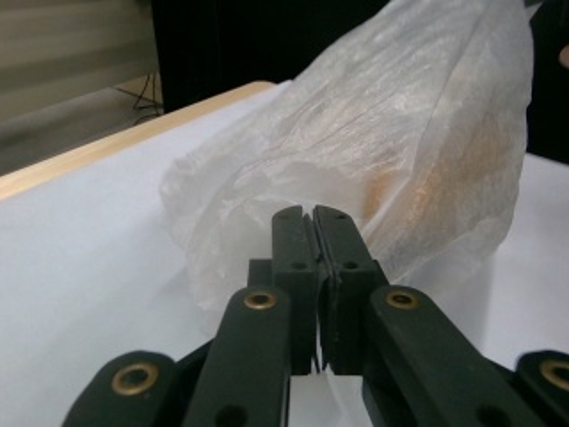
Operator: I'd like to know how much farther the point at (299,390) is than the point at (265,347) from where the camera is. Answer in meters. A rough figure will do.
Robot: About 0.18 metres further away.
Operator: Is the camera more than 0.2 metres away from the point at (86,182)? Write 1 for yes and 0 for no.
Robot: 1
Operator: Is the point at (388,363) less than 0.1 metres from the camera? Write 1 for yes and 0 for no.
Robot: 1
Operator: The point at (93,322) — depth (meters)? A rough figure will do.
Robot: Estimated at 0.25 metres.
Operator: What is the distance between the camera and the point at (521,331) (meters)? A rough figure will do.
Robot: Its depth is about 0.29 metres.
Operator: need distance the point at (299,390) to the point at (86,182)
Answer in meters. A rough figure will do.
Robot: roughly 0.28 metres
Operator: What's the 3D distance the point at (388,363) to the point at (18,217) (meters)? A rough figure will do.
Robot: My estimate is 0.36 metres.
